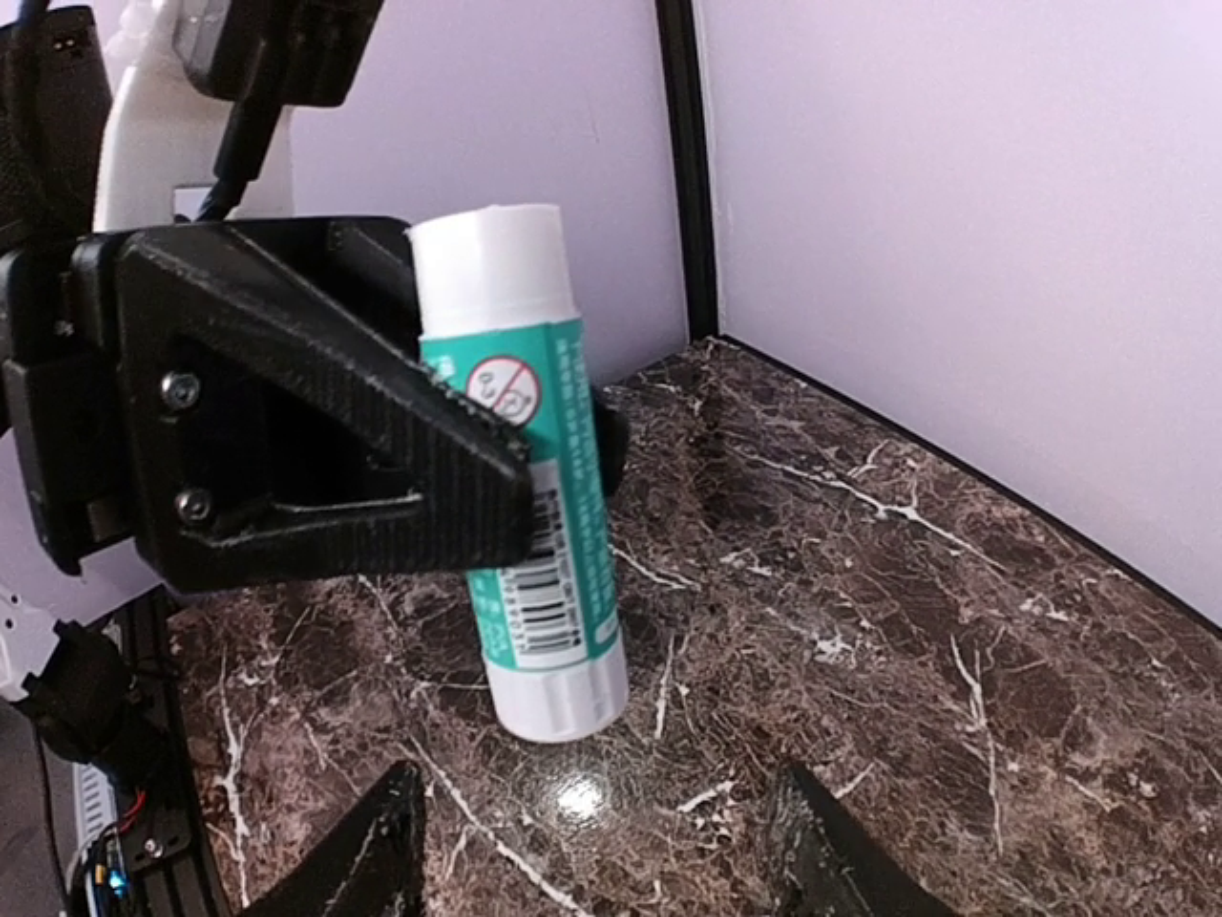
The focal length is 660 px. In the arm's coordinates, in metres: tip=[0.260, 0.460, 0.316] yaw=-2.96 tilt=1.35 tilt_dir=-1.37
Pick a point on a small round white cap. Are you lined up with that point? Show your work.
Small round white cap: at (493, 262)
Where the gripper would land, going straight down: below the image
Gap right in the image ≈ -0.005 m
Gap up in the image ≈ 0.040 m
Image right, in the arm's axes = (cos(yaw), sin(yaw)) = (cos(-2.96), sin(-2.96)) = (-0.984, -0.181)
Image up, in the arm's axes = (-sin(yaw), cos(yaw)) = (0.181, -0.984)
Move = gap right × image right + gap up × image up = -0.005 × (-0.984, -0.181) + 0.040 × (0.181, -0.984) = (0.012, -0.038) m
New position = tip + move = (0.260, 0.460) + (0.012, -0.038) = (0.272, 0.422) m
Length of the move = √(0.012² + (-0.038)²) = 0.040 m
Lined up (within 0.02 m)? 0.040 ≥ 0.02, so no
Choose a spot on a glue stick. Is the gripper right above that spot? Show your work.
Glue stick: at (499, 310)
Where the gripper would land, going straight down: below the image
Gap right in the image ≈ -0.005 m
Gap up in the image ≈ 0.037 m
Image right, in the arm's axes = (cos(yaw), sin(yaw)) = (cos(-2.96), sin(-2.96)) = (-0.984, -0.181)
Image up, in the arm's axes = (-sin(yaw), cos(yaw)) = (0.181, -0.984)
Move = gap right × image right + gap up × image up = -0.005 × (-0.984, -0.181) + 0.037 × (0.181, -0.984) = (0.012, -0.036) m
New position = tip + move = (0.260, 0.460) + (0.012, -0.036) = (0.272, 0.424) m
Length of the move = √(0.012² + (-0.036)²) = 0.038 m
Lined up (within 0.02 m)? 0.038 ≥ 0.02, so no
